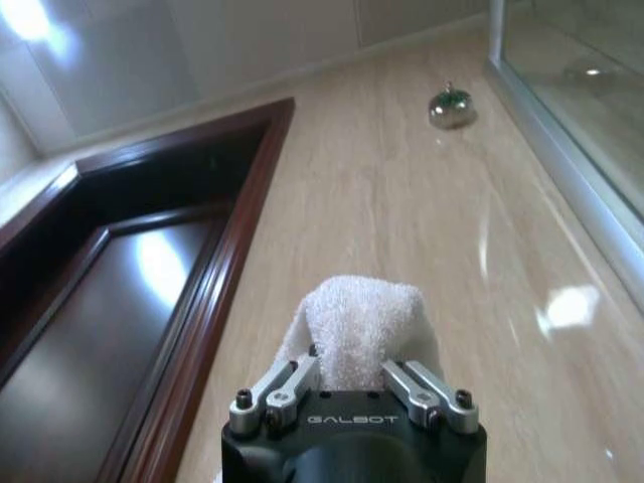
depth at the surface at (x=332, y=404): 0.146 m.
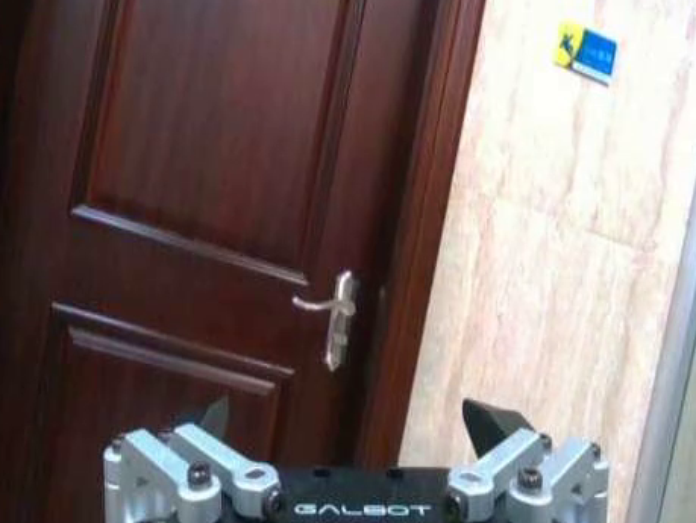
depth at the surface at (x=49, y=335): 0.839 m.
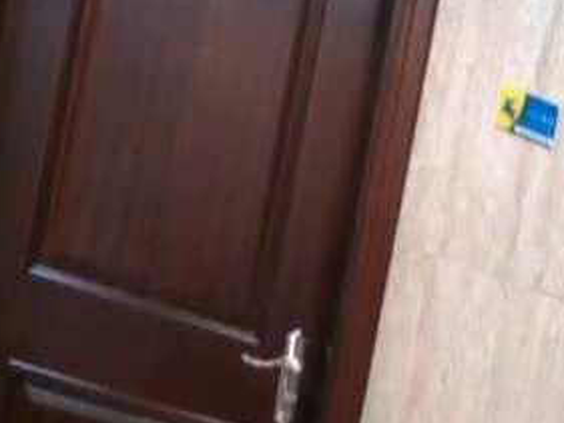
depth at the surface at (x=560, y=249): 1.273 m.
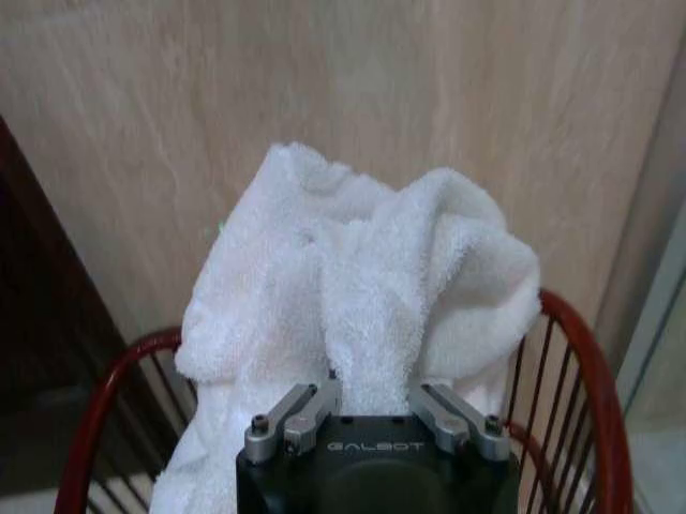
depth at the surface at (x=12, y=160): 0.280 m.
